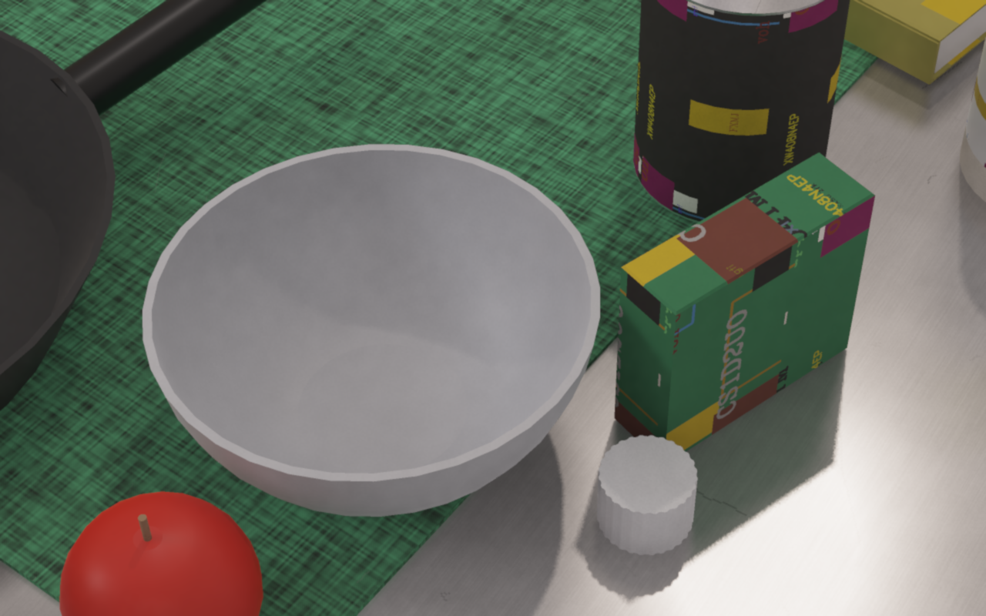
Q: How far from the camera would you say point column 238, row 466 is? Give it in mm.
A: 568mm.
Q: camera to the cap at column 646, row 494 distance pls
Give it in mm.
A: 596mm.
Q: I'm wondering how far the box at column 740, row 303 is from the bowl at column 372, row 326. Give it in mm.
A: 142mm.
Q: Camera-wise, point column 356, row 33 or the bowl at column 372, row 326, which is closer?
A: The bowl at column 372, row 326.
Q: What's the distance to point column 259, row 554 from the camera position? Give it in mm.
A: 608mm.
